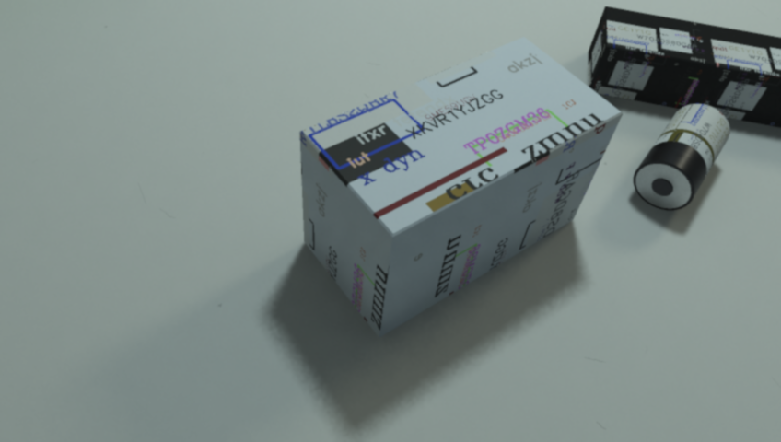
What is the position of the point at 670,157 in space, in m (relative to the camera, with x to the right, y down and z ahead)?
(0.149, -0.034, 0.354)

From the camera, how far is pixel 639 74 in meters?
0.415

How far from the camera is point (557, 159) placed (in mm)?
293

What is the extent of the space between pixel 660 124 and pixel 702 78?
0.036 m

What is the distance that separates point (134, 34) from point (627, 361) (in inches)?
14.10

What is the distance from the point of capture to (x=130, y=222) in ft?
1.115

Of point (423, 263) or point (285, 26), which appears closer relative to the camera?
point (423, 263)

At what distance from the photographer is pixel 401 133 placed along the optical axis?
28.2cm

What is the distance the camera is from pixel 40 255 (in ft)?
1.060

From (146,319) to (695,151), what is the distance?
0.294 meters

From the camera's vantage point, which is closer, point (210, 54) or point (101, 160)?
point (101, 160)

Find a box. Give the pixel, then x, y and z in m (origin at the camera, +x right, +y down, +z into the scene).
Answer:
(448, 178), at (0.024, -0.017, 0.268)

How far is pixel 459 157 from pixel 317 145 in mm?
59

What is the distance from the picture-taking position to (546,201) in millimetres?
319

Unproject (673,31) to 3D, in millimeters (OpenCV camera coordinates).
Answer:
(179, -120, 419)

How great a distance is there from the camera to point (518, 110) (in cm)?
29.7

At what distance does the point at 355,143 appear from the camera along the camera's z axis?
10.88 inches

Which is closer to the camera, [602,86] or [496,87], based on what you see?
[496,87]
